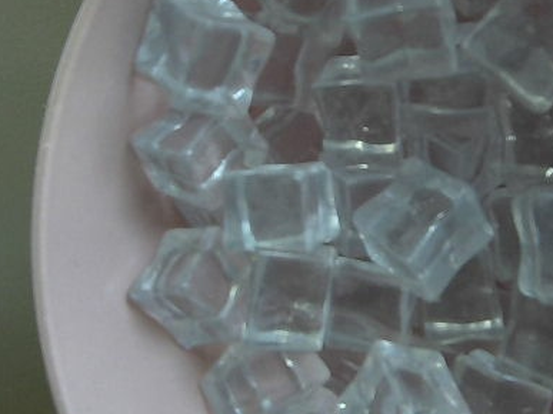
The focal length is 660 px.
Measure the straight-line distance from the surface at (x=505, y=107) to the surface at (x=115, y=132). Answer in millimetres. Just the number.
92
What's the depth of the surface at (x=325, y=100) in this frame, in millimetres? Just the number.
166
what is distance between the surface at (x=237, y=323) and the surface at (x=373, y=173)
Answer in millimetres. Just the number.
51
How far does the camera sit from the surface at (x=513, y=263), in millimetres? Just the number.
156
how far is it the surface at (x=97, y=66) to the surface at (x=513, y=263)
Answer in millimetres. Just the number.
107
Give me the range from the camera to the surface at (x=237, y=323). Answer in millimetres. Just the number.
171
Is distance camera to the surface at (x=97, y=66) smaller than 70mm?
no
